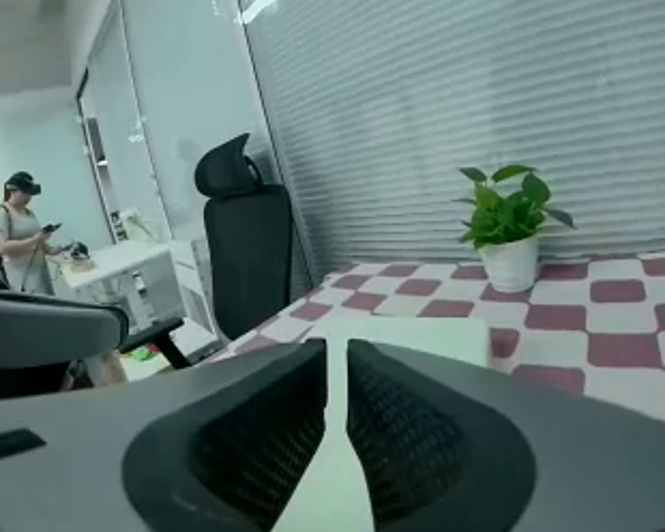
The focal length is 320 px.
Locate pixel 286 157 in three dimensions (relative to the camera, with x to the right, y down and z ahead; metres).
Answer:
(-0.143, -0.325, 0.942)

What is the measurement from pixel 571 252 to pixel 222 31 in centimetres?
119.2

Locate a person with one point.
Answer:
[26,232]

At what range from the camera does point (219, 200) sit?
109.8 cm

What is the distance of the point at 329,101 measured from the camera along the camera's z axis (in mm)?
758

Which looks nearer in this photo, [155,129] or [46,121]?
[155,129]

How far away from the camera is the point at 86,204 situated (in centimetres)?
296.8

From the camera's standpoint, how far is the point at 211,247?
1186mm

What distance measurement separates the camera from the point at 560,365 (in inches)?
13.82

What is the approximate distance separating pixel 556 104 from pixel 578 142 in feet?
0.263

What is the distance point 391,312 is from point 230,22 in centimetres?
100.3

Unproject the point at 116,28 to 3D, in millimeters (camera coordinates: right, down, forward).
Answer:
(-1398, -1405, 1452)

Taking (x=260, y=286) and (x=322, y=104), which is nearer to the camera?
(x=322, y=104)

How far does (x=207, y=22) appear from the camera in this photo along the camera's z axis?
90.8cm

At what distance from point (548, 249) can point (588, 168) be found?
17.8 centimetres

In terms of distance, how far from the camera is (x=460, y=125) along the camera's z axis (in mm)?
590

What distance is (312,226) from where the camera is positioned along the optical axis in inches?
39.10
